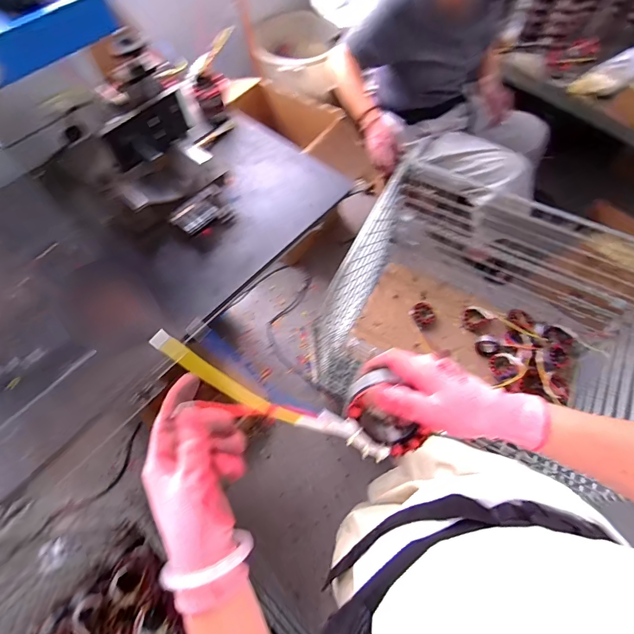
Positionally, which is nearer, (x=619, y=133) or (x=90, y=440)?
(x=90, y=440)

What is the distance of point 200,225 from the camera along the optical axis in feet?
2.408

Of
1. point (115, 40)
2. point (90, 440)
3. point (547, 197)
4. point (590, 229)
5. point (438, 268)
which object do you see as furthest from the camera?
point (547, 197)

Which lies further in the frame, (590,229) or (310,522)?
(310,522)

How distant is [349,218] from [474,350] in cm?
83.1

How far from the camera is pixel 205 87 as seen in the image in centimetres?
87.5

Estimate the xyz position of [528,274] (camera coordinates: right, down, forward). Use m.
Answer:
(0.699, -0.140, 1.235)

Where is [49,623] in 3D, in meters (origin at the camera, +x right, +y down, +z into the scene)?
(-0.582, 0.667, 0.815)

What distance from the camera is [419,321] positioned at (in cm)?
134.8

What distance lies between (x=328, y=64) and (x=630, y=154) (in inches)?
47.96

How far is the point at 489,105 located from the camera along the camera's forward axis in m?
1.230

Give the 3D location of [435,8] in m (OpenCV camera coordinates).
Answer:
(0.314, -0.818, 0.993)

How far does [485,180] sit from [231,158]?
96.5cm

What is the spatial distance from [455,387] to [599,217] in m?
1.380

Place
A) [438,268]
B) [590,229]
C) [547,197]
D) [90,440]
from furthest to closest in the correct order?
[547,197] > [438,268] > [590,229] > [90,440]

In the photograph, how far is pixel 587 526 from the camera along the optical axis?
0.380 m

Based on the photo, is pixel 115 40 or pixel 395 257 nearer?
pixel 115 40

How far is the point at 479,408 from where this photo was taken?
337mm

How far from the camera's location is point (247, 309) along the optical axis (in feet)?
5.097

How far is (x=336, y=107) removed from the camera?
1303 mm

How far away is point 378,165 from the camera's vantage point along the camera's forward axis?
109.7 centimetres

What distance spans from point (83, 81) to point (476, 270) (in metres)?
1.252

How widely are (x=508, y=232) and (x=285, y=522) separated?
1.156m
